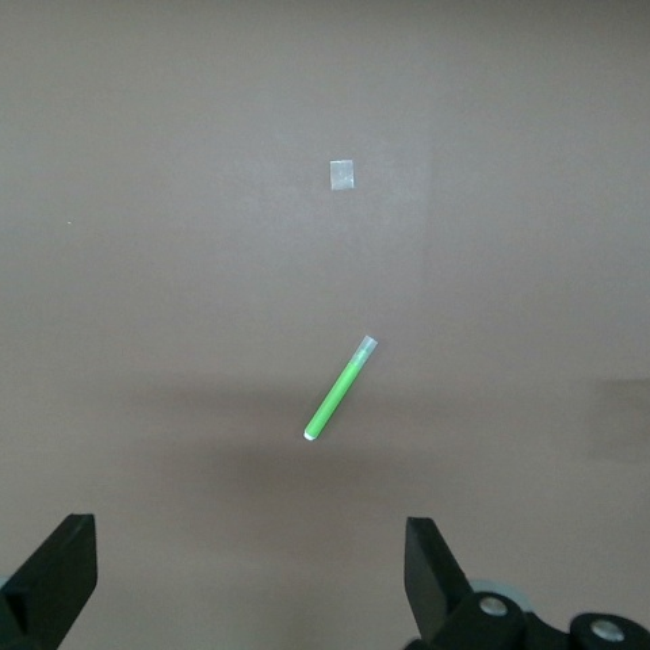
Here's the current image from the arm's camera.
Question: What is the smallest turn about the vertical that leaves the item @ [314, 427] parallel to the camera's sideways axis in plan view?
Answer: About 57 deg

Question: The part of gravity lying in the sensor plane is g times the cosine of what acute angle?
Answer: About 84 deg

